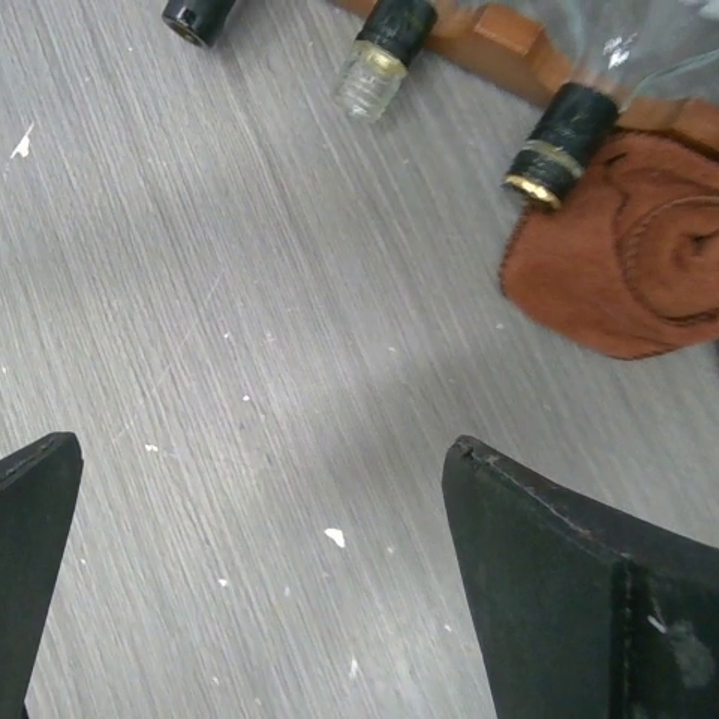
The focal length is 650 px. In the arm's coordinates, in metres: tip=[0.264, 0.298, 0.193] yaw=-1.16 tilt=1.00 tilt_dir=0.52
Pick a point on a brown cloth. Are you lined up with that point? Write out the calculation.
Brown cloth: at (635, 268)
Going straight down, the gripper lands at: (320, 446)
Error right in the image ~ 0.141 m
Error up in the image ~ 0.077 m
Image right, in the arm's axes = (cos(yaw), sin(yaw)) = (cos(-1.16), sin(-1.16)) = (0.399, -0.917)
Image up, in the arm's axes = (-sin(yaw), cos(yaw)) = (0.917, 0.399)
Move = error right * image right + error up * image up = 0.141 * (0.399, -0.917) + 0.077 * (0.917, 0.399) = (0.127, -0.099) m
New position = tip + move = (0.264, 0.298) + (0.127, -0.099) = (0.391, 0.199) m
Length of the move = sqrt(0.127**2 + (-0.099)**2) = 0.161 m
Lined up (within 0.02 m)? 0.161 >= 0.02, so no
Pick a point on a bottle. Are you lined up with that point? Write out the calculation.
Bottle: at (381, 59)
Going straight down, the gripper lands at: (320, 446)
Error right in the image ~ 0.033 m
Error up in the image ~ 0.176 m
Image right, in the arm's axes = (cos(yaw), sin(yaw)) = (cos(-1.16), sin(-1.16)) = (0.399, -0.917)
Image up, in the arm's axes = (-sin(yaw), cos(yaw)) = (0.917, 0.399)
Move = error right * image right + error up * image up = 0.033 * (0.399, -0.917) + 0.176 * (0.917, 0.399) = (0.175, 0.040) m
New position = tip + move = (0.264, 0.298) + (0.175, 0.040) = (0.439, 0.338) m
Length of the move = sqrt(0.175**2 + 0.040**2) = 0.180 m
Lined up (within 0.02 m)? 0.180 >= 0.02, so no
